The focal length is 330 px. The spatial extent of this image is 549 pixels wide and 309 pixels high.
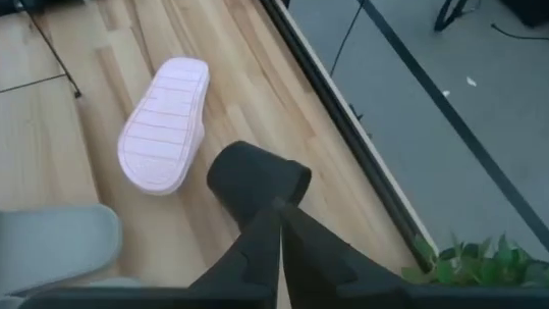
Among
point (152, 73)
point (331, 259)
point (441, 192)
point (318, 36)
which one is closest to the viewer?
point (331, 259)

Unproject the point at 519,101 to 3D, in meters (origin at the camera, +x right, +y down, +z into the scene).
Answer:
(1.258, -0.272, 1.783)

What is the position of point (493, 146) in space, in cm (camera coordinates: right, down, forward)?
(104.5, -3.8, 165.0)

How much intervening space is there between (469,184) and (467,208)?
0.395 ft

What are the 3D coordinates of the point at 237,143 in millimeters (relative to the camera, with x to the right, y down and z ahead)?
(-49, -14, 431)

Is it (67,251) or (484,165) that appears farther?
(484,165)

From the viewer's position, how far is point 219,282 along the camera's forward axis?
0.058m

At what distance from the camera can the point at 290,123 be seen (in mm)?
547

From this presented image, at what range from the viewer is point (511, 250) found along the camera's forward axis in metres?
0.335

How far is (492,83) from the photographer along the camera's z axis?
1.811 meters

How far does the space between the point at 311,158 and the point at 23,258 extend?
1.301ft

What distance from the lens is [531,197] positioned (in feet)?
5.137

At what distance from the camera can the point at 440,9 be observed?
198.4cm

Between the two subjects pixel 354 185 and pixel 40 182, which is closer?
pixel 40 182

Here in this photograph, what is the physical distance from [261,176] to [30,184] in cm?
30.2

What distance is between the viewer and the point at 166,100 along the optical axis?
0.470 metres

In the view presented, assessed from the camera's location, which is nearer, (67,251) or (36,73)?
(67,251)

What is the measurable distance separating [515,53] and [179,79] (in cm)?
209.1

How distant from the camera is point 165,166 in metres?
0.412

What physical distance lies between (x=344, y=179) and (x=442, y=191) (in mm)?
1194

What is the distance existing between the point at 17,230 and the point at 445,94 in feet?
6.087

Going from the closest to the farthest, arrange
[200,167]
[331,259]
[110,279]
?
[331,259], [110,279], [200,167]

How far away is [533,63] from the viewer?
74.75 inches
